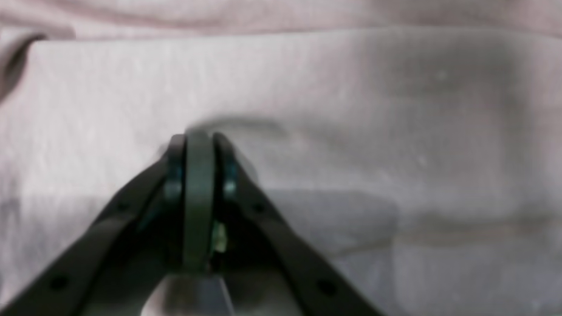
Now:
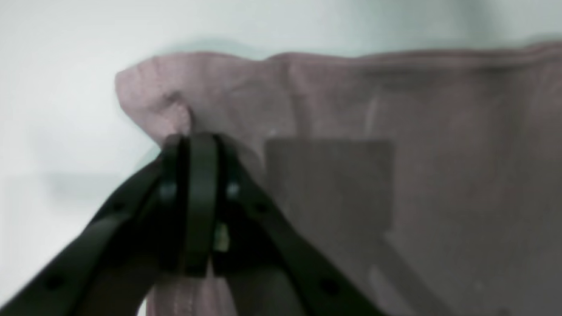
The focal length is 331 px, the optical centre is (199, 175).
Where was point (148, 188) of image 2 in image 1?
on the gripper
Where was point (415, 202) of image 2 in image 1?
[259, 76]
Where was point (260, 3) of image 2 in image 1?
out of view
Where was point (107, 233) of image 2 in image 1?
on the gripper
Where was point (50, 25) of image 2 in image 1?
out of view
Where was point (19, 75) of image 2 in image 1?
out of view
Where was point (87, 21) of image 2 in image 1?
out of view
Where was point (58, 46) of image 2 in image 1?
out of view
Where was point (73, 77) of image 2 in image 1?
out of view
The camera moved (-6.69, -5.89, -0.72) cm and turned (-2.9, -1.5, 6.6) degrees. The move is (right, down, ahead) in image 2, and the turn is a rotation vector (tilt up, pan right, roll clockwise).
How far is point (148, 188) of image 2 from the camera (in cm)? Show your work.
Same point in image 1: it moves with the camera, so can't triangulate
Depth by eye ~ 9.3 cm
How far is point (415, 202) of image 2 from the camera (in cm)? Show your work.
Same point in image 1: (259, 76)
Lens distortion: small
Corrected for the turn = (259, 76) rotated by (2.9, 1.5, -6.6) degrees = (256, 50)
Parallax in x = 256 - 415 = -159 px
Pixels from centre = 256 - 199 = 57 px
Depth = (focal length * move right - pixels from centre * move ahead) / parallax = (331 * (-6.69) - 57 * (-0.72)) / (-159) = (-2214.39 - (-41.04)) / (-159) = -2173.35 / (-159) = 13.7 cm
